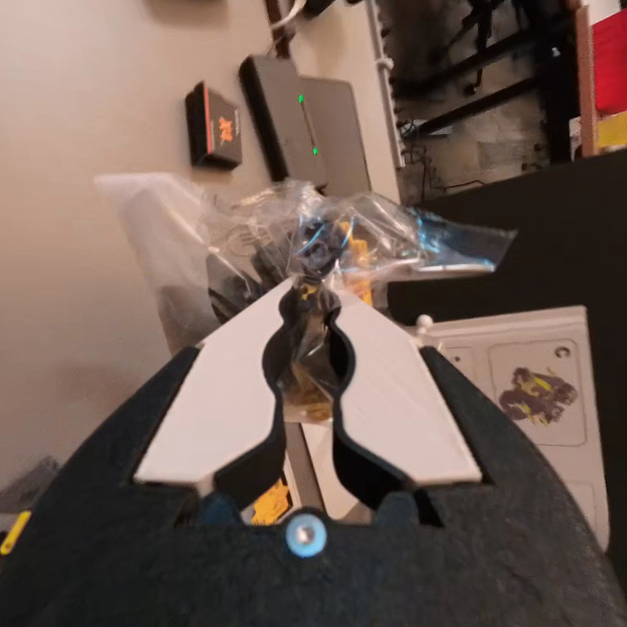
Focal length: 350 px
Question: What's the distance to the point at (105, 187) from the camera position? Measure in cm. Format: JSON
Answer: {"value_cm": 15.1}

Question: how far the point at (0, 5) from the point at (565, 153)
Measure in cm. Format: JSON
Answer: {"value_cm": 158.0}

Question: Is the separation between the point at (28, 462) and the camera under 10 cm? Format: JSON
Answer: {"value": false}

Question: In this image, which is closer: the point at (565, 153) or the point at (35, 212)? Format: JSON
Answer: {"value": "point at (35, 212)"}

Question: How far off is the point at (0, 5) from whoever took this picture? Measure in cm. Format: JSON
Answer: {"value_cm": 22.2}

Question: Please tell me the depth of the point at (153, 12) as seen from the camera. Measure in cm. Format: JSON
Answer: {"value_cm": 28.2}

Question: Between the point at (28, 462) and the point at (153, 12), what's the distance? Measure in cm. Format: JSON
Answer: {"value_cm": 35.1}

